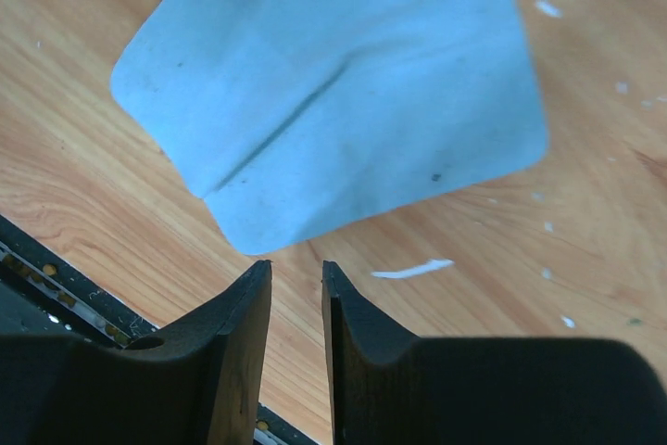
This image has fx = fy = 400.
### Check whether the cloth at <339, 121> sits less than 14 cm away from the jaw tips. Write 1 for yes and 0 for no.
1

